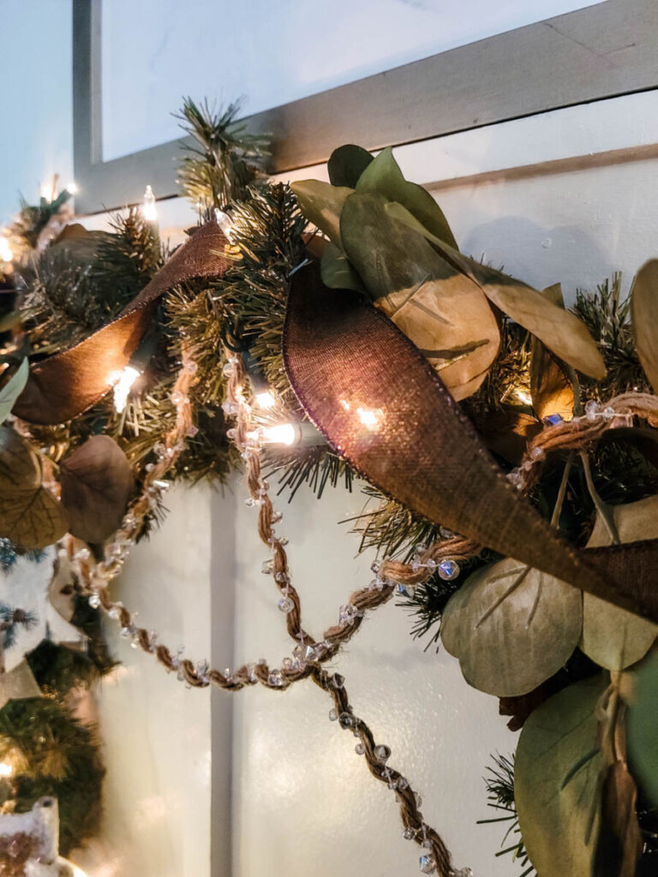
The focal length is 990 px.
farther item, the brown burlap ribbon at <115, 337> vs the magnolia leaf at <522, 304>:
the brown burlap ribbon
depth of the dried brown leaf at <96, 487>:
0.694m
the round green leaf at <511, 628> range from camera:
0.496m
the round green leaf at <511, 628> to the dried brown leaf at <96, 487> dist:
0.328m
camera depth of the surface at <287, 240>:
0.576m
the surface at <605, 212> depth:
0.576m
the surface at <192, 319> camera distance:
0.654m
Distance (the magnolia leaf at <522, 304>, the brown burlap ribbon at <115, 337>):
0.271m
